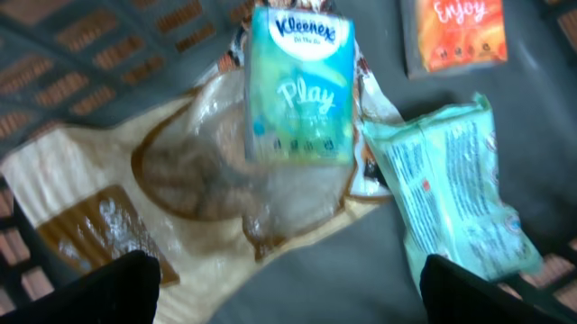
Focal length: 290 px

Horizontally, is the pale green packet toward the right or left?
right
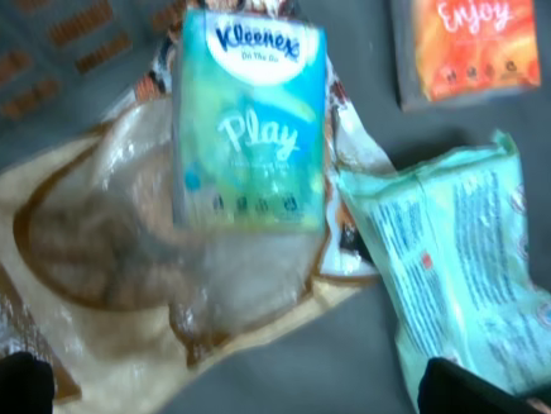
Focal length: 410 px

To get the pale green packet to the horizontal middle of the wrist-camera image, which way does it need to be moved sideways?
left
